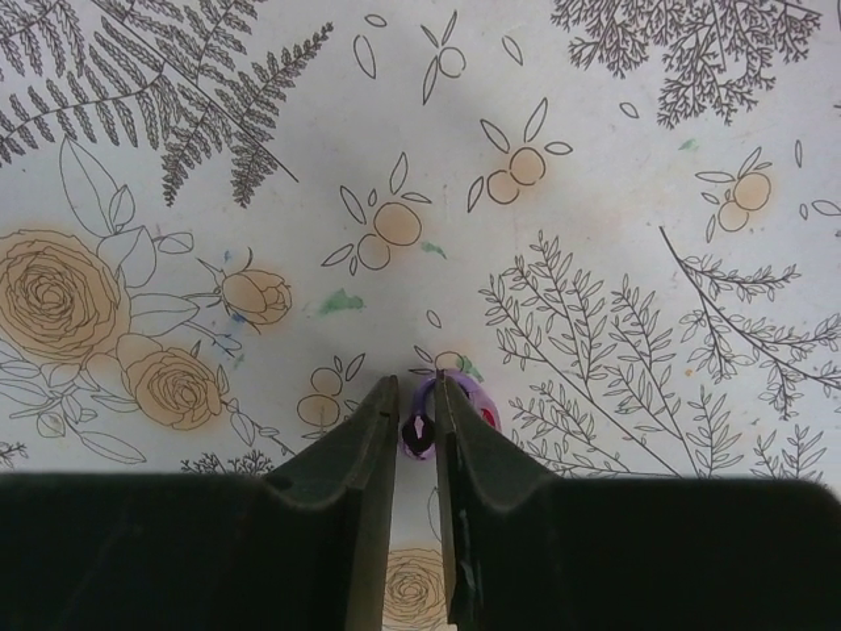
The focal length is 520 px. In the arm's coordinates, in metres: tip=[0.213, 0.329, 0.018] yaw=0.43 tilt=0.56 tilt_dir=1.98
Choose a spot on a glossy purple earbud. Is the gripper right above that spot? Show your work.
Glossy purple earbud: pixel (418, 427)
Spot straight below the gripper: (416, 382)
Gap right in the image ≈ 0.001 m
Gap up in the image ≈ -0.012 m
Image right, in the arm's axes = (cos(yaw), sin(yaw)) = (cos(0.43), sin(0.43)) = (0.909, 0.417)
Image up, in the arm's axes = (-sin(yaw), cos(yaw)) = (-0.417, 0.909)
Move = gap right × image right + gap up × image up = 0.001 × (0.909, 0.417) + (-0.012) × (-0.417, 0.909) = (0.006, -0.010) m
Goal = tip + move = (0.213, 0.329) + (0.006, -0.010) = (0.219, 0.319) m
Length of the move = √(0.006² + (-0.010)²) = 0.012 m
Lined up (within 0.02 m)? 0.012 < 0.02, so yes
